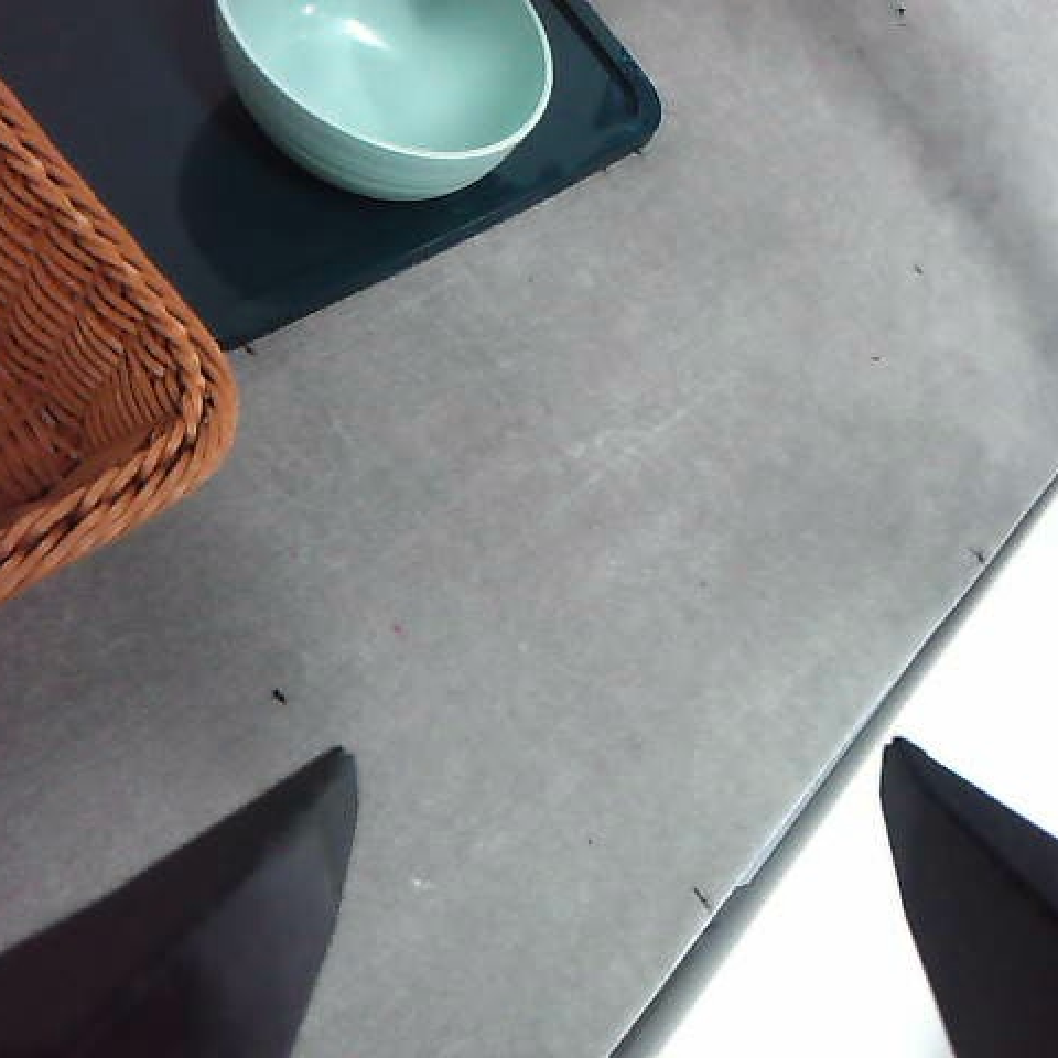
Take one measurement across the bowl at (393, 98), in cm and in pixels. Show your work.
Physical size ≈ 10.9 cm
Opposite edges: (243, 100), (547, 100)
Size in the image = 547 - 243 = 304 px
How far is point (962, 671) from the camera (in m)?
0.44
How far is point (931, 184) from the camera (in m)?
0.57
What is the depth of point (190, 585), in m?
0.31
